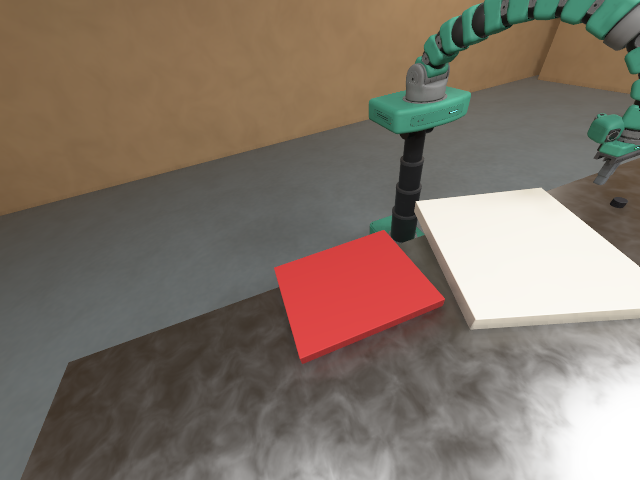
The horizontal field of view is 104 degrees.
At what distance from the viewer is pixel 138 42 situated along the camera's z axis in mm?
2762

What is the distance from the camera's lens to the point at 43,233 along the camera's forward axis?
2846 mm

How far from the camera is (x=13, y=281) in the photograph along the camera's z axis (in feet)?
7.52

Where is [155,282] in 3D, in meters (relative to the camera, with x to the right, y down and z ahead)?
(-1.348, 0.348, 2.049)

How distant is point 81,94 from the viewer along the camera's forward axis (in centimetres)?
286.5

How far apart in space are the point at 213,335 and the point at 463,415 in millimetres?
558

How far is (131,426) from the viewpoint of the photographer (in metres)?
0.50

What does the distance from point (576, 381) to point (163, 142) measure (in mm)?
4256

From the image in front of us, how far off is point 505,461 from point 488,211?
2.006ft

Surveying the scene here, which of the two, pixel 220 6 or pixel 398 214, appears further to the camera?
pixel 220 6

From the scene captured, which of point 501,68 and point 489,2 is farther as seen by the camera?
point 501,68

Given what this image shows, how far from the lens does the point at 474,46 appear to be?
4023 mm

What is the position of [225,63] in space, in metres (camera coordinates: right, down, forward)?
(-1.179, -2.202, 3.121)

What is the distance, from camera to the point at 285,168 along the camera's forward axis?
3.25 metres

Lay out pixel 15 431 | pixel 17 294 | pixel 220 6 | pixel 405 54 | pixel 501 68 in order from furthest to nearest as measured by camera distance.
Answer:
pixel 501 68
pixel 405 54
pixel 220 6
pixel 17 294
pixel 15 431

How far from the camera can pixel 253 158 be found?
362.2 cm

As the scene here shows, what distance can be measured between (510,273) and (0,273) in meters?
3.97

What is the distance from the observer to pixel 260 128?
3717 millimetres

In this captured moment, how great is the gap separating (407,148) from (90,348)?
235.1 cm

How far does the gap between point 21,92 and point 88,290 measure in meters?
2.48

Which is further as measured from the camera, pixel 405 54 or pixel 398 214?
pixel 405 54

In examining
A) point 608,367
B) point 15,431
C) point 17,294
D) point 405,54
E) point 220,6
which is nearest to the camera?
point 608,367

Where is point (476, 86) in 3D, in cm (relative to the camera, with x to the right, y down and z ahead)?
(280.1, -274.7, 447.6)
